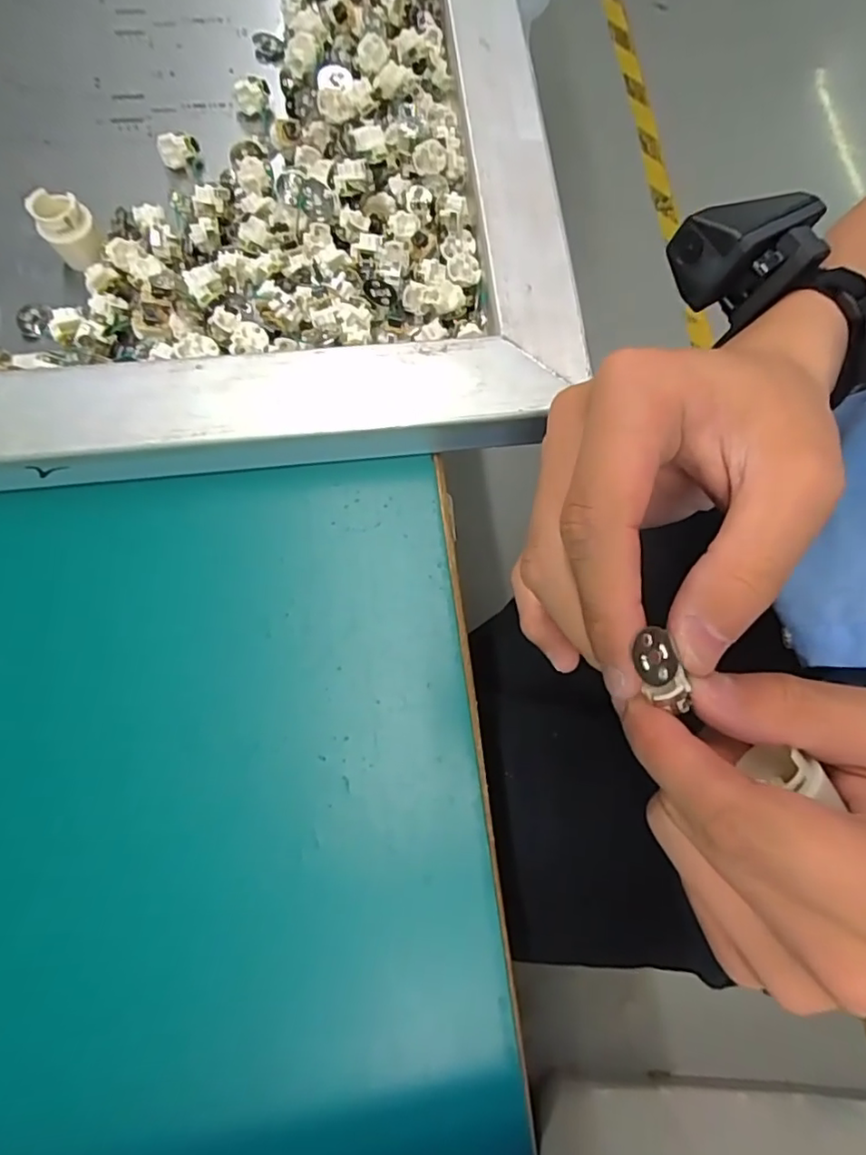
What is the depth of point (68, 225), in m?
0.239
